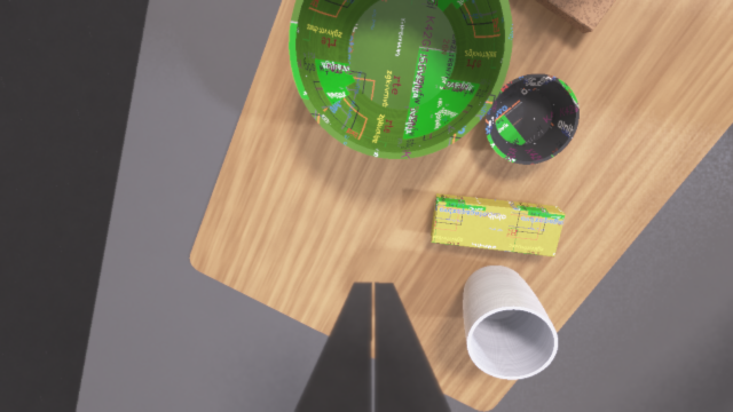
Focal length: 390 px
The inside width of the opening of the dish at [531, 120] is 5.9 centimeters.
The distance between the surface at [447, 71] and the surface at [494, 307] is 17.7 centimeters.
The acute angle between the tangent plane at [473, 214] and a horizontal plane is 0°.
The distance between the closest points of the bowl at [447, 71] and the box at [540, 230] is 5.4 centimeters.
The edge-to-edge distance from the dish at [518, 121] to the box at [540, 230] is 3.6 centimeters.
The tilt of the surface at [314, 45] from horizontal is 73°.
